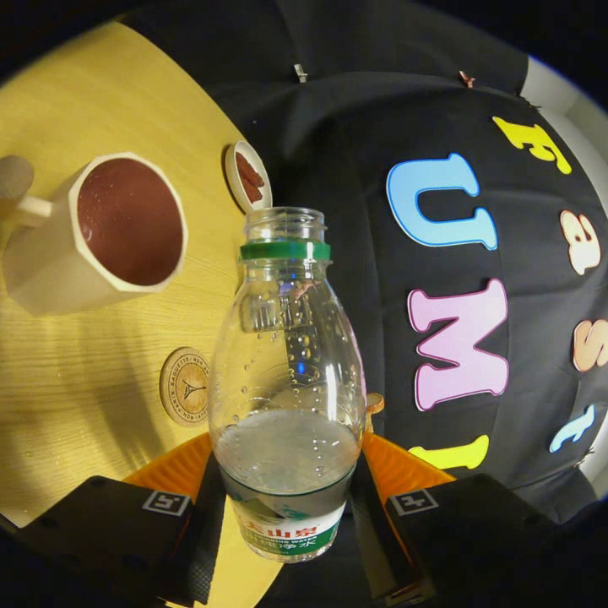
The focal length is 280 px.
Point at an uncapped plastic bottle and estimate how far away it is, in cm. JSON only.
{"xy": [286, 363], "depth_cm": 8.7}
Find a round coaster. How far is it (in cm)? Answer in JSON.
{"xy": [185, 386], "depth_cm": 25.8}
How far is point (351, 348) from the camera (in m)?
0.096
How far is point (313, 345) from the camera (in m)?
0.089
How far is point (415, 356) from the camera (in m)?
0.608
